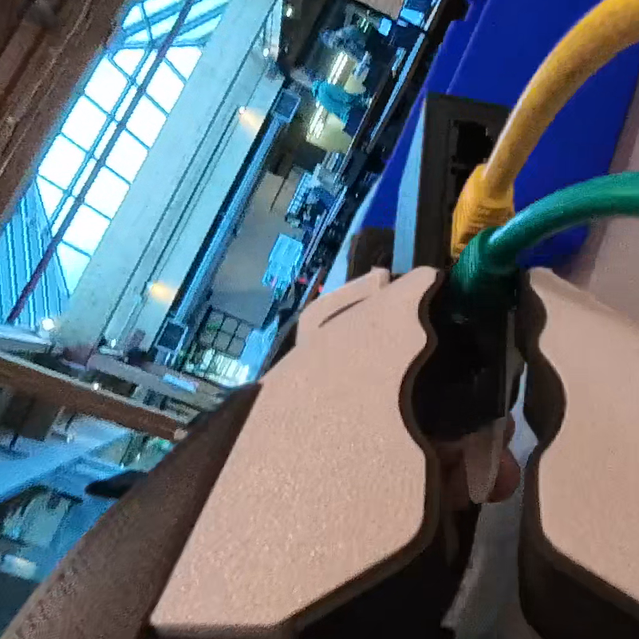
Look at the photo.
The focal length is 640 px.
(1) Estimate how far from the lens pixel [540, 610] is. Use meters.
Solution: About 0.071 m
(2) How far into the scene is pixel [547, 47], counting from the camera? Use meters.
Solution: About 0.332 m
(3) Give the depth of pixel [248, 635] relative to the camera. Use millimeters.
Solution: About 67 mm
